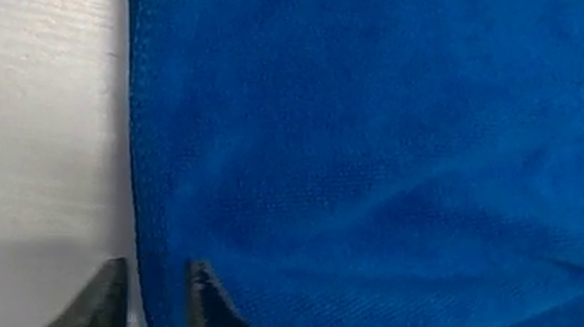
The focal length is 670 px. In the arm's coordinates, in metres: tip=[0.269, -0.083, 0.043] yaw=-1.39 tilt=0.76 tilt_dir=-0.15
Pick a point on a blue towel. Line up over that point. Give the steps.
Blue towel: at (440, 152)
Spot straight below the gripper: (125, 230)
Offset right in the picture ≈ 0.096 m
Offset up in the picture ≈ 0.020 m
Picture right, in the arm's axes = (cos(yaw), sin(yaw)) = (cos(-1.39), sin(-1.39)) = (0.180, -0.984)
Picture up, in the arm's axes = (-sin(yaw), cos(yaw)) = (0.984, 0.180)
Move = offset right × picture right + offset up × picture up = 0.096 × (0.180, -0.984) + 0.020 × (0.984, 0.180) = (0.037, -0.091) m
New position = tip + move = (0.269, -0.083) + (0.037, -0.091) = (0.306, -0.174) m
Length of the move = √(0.037² + (-0.091)²) = 0.098 m
Lined up before the move (within 0.02 m)? 0.098 ≥ 0.02, so no
